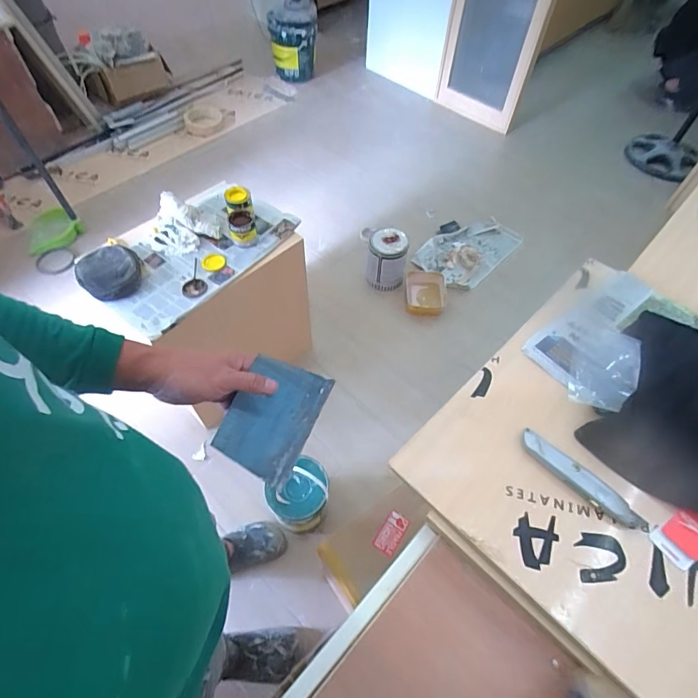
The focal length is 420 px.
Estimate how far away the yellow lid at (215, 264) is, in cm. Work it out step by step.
Edges: (201, 263), (226, 262)
Actual size across the view ≈ 6.8 cm
Size in pixels = √((226 - 201)² + (263 - 262)²) = 25 px
Distance = focal length · actual size / size in pixels = 420 · 6.8 / 25 = 114.2 cm
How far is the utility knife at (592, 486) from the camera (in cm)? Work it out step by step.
Edges: (522, 434), (648, 532)
Actual size across the view ≈ 19.5 cm
Size in pixels = √((648 - 522)² + (532 - 434)²) = 160 px
Distance = focal length · actual size / size in pixels = 420 · 19.5 / 160 = 51.2 cm
